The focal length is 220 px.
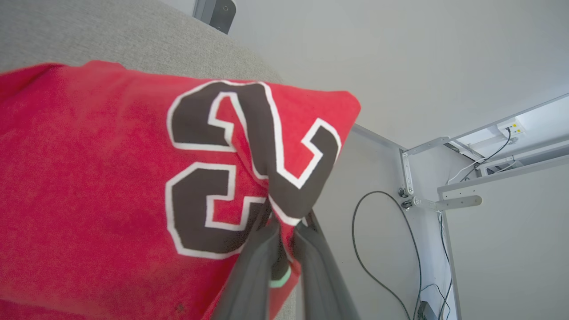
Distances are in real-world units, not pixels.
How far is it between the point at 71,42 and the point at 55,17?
0.098 feet

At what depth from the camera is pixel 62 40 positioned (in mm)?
183

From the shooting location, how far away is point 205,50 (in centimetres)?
27.6

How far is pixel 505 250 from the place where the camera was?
54.3 cm

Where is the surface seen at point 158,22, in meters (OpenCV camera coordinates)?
(-0.144, -0.159, 0.249)

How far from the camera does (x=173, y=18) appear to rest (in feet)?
0.865

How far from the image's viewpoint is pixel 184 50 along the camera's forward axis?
0.255 meters

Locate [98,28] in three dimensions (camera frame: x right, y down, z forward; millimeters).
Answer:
(-180, -128, 205)

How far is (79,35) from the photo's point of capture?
19.2 centimetres

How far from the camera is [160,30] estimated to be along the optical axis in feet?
0.806

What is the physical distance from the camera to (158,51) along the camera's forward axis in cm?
23.4

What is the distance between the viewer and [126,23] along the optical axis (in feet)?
0.735

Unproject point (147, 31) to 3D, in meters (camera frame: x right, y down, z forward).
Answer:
(-0.148, -0.140, 0.235)
